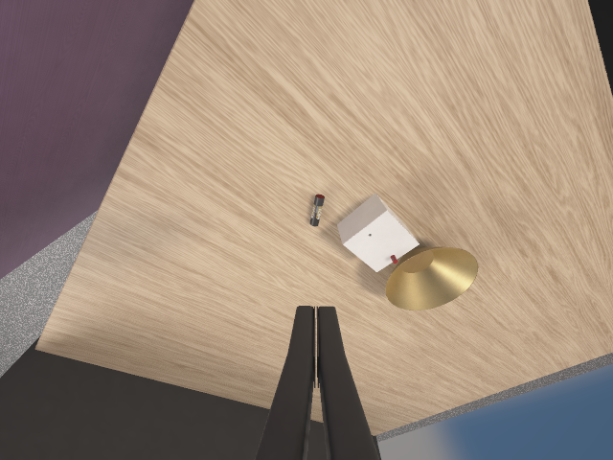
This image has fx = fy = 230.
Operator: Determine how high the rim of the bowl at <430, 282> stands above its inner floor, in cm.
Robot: 5.3
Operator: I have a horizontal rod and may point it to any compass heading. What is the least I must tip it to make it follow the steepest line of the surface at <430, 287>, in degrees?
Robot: 50
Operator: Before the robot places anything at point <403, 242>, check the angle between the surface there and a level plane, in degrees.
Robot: 0
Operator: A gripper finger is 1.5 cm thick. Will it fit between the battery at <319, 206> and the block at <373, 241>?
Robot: Yep.
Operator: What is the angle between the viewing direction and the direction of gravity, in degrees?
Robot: 35
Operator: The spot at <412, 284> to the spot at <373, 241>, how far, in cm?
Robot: 17.6
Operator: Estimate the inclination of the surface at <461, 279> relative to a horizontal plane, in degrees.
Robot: 51
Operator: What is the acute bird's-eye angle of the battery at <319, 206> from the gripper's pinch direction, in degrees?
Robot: 79
